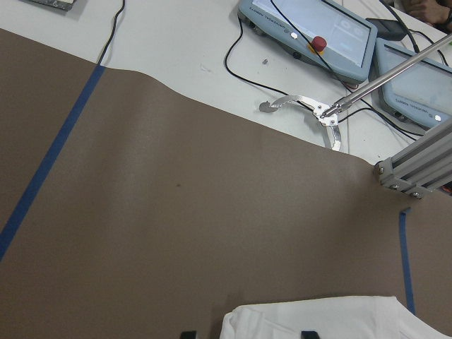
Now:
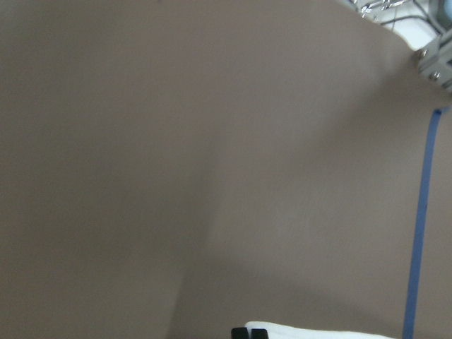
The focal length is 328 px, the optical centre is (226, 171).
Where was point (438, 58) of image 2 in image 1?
[394, 175]
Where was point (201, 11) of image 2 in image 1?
[212, 181]
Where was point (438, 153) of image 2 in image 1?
[411, 250]
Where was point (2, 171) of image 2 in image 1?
out of view
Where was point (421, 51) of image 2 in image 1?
[379, 167]
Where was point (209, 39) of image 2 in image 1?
[222, 204]
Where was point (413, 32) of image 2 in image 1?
[364, 124]
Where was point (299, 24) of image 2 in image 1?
[284, 169]
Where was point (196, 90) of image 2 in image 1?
[222, 251]
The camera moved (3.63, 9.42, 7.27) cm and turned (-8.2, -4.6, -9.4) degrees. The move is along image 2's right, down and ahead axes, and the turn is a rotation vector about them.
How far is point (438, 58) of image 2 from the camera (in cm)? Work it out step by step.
Match in image 1: (394, 175)
Lens distortion: small
Corrected for the turn = (394, 175) rotated by (8.2, 4.6, 9.4) degrees = (430, 158)
Parallax in y = 158 - 58 = 100 px
Pixels from centre = 158 - 171 = -13 px
Depth = (focal length * move down - pixels from centre * move ahead) / parallax = (328 * 9.42 - (-13) * 7.27) / 100 = (3089.76 - (-94.51)) / 100 = 3184.27 / 100 = 31.8 cm
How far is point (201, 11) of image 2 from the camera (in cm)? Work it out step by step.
Match in image 1: (212, 181)
Lens distortion: small
Corrected for the turn = (212, 181) rotated by (8.2, 4.6, 9.4) degrees = (241, 134)
Parallax in y = 134 - 11 = 123 px
Pixels from centre = 134 - 171 = -37 px
Depth = (focal length * move down - pixels from centre * move ahead) / parallax = (328 * 9.42 - (-37) * 7.27) / 123 = (3089.76 - (-268.99)) / 123 = 3358.75 / 123 = 27.3 cm
